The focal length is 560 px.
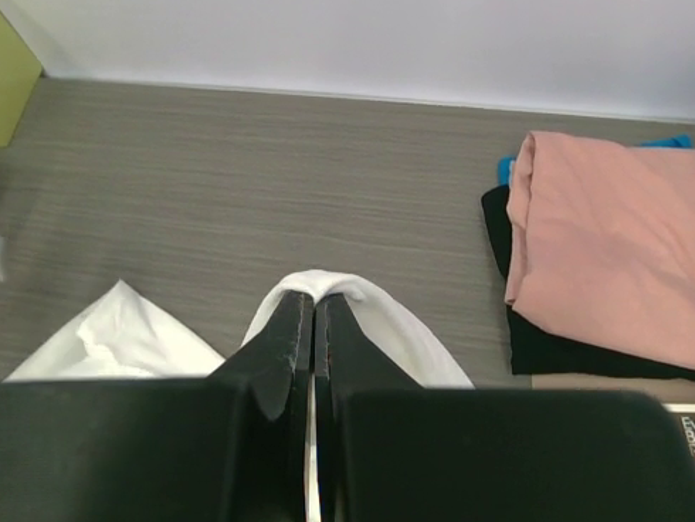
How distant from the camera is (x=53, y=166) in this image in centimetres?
70.1

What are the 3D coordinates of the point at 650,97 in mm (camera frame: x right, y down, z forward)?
(338, -183, 618)

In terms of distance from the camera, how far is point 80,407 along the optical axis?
0.03 meters

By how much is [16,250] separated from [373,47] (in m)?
0.49

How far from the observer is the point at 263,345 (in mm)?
99

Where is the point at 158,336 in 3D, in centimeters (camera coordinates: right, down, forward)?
(-19.6, 7.8, 57.1)

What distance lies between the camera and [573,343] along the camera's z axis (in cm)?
48.6

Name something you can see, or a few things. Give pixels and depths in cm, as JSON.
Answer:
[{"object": "salmon-pink shirt", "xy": [637, 230], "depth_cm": 51.0}, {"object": "black shirt", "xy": [538, 338], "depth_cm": 49.6}]

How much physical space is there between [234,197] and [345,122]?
6.46 inches

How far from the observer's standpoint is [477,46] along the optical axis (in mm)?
601

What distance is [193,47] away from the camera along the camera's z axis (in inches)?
27.00

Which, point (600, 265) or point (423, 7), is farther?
point (423, 7)

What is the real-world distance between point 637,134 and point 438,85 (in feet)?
0.75

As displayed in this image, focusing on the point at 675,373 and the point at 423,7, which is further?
the point at 423,7

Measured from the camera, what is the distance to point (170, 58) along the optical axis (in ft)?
2.34

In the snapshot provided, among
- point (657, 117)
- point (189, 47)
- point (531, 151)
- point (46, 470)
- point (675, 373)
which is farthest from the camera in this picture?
point (189, 47)

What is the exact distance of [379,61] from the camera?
648 millimetres

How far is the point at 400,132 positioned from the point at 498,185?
133mm
